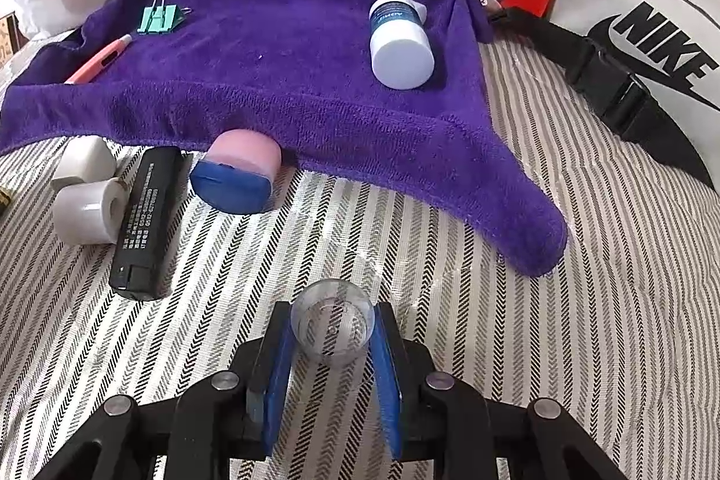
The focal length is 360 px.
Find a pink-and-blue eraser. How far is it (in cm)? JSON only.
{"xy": [237, 171], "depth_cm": 14.4}
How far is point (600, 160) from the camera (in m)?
0.181
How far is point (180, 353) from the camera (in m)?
0.118
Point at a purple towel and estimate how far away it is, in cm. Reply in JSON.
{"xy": [266, 72], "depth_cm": 21.1}
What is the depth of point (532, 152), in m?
0.179
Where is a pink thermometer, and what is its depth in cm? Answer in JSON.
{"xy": [99, 60], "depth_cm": 22.3}
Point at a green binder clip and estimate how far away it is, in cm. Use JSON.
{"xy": [160, 16], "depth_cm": 25.3}
